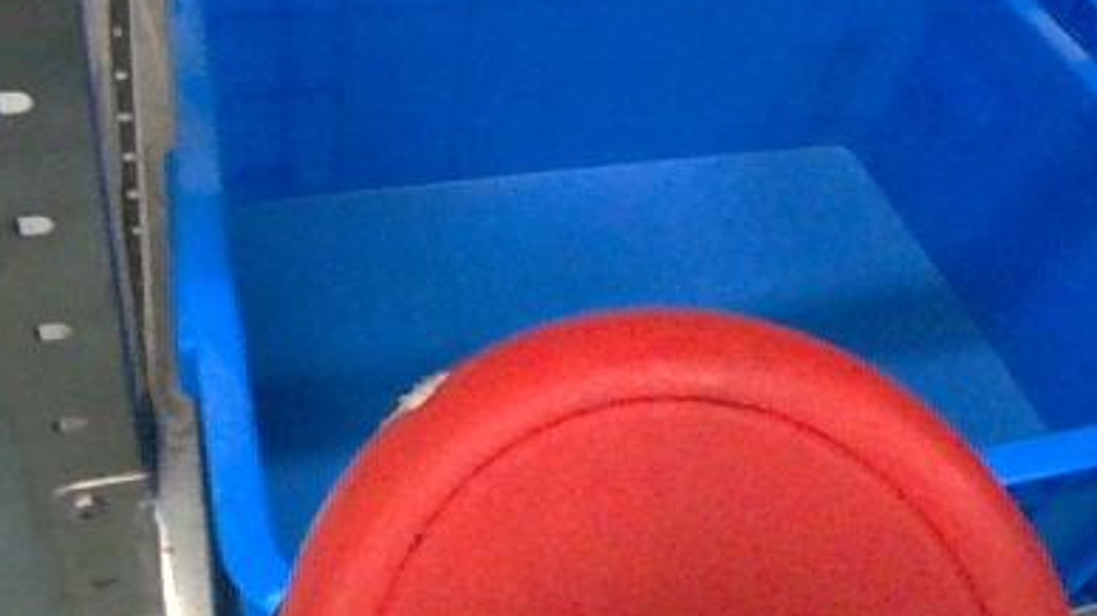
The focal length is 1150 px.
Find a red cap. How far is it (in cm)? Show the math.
Location: (671, 572)
Edges: (295, 569), (1050, 569)
Size in the image = 1050 - 295 = 755 px
Actual size: about 4.6 cm
Depth = focal length * actual size / size in the image = 1150 * 4.6 / 755 = 7.0 cm
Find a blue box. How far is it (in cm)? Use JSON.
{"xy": [826, 134], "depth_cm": 69.4}
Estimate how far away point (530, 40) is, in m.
0.585
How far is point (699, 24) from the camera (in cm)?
60.5
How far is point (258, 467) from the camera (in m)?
0.342
